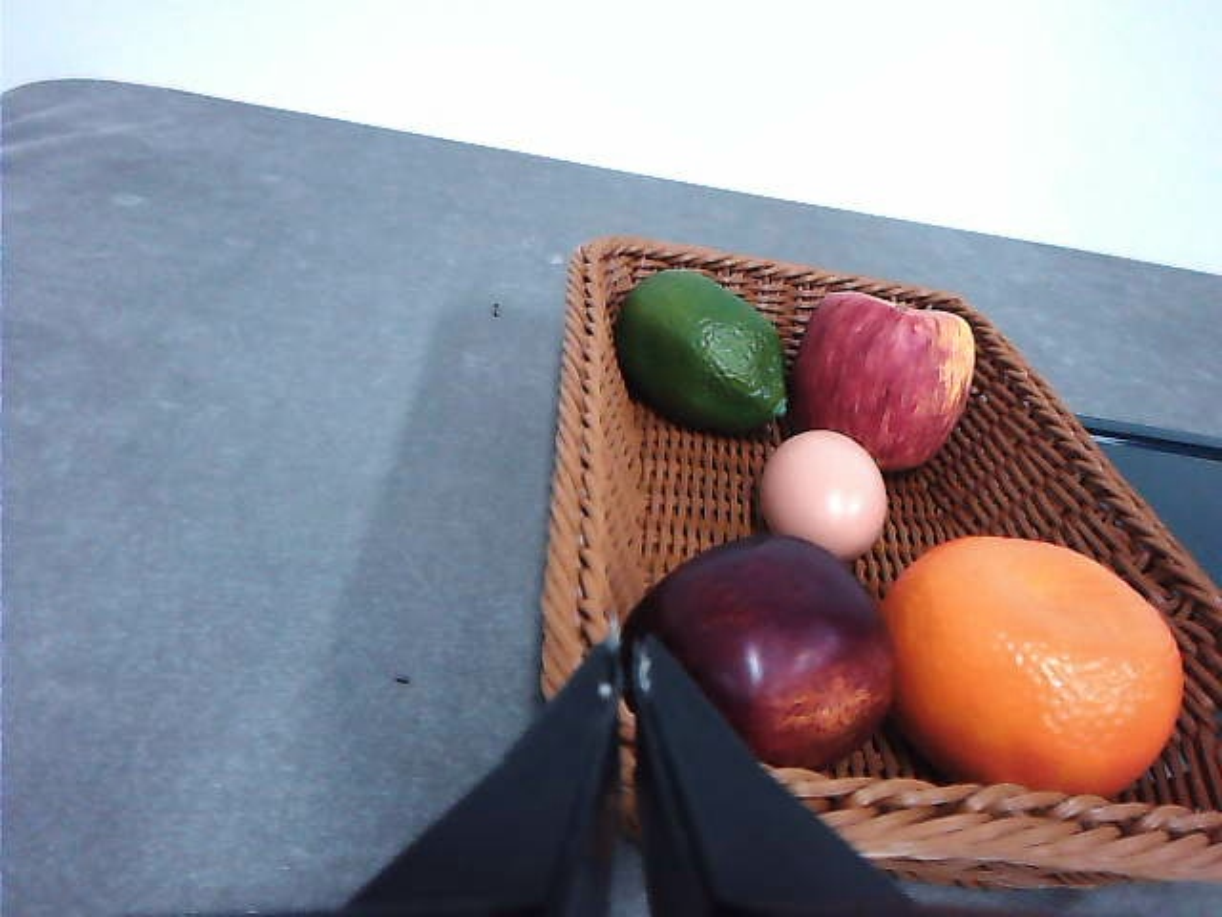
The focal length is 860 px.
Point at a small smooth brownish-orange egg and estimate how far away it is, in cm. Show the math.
Position in the image: (821, 486)
Edges: (767, 466), (884, 513)
Span in the image = sqrt((884 - 767)^2 + (513 - 466)^2) = 126 px
Actual span ≈ 4.3 cm
Distance = focal length * actual span / span in the image = 860 * 4.3 / 126 = 29.3 cm
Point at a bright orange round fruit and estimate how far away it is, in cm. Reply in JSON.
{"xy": [1037, 669], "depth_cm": 21.1}
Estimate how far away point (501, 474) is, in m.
0.345
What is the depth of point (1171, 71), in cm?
66.7
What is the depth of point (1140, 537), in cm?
27.8
